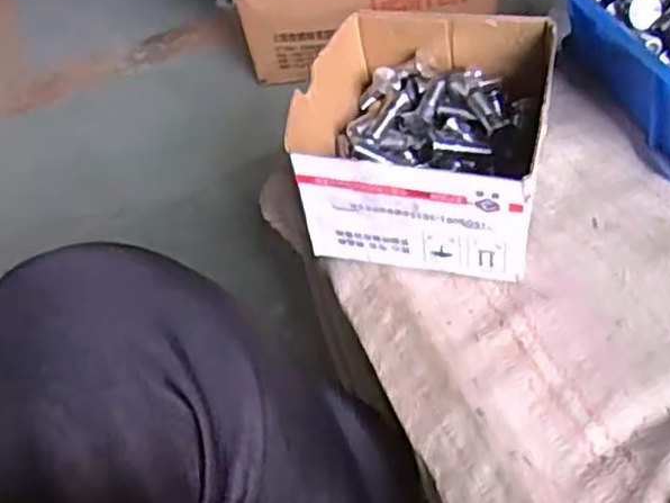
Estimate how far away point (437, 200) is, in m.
0.427
